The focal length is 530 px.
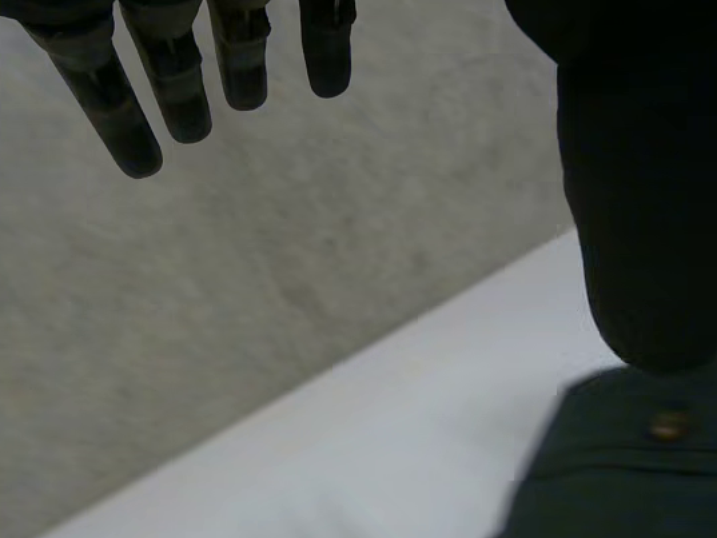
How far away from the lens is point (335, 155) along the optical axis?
2.309ft

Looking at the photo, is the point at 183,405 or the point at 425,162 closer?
the point at 183,405

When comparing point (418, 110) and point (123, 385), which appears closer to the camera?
point (123, 385)

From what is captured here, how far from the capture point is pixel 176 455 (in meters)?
0.617

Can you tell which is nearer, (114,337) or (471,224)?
(114,337)

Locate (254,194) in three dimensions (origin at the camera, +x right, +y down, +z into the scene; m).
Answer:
(-0.131, -0.094, 0.659)

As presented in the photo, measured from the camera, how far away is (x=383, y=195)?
2.406ft

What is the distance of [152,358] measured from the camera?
0.608 m

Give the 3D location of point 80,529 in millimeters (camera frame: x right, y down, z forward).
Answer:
(-298, 280, 538)

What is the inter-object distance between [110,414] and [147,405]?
42mm

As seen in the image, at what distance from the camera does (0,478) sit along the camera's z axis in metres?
0.543

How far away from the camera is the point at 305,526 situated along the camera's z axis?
38.6 cm

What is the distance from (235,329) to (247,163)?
207 millimetres

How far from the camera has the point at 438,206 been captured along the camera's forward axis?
0.769 metres

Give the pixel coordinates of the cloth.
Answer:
[637,503]

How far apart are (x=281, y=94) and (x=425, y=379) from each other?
39.9cm

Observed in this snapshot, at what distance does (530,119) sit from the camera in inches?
33.08

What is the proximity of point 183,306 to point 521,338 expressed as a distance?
1.270ft
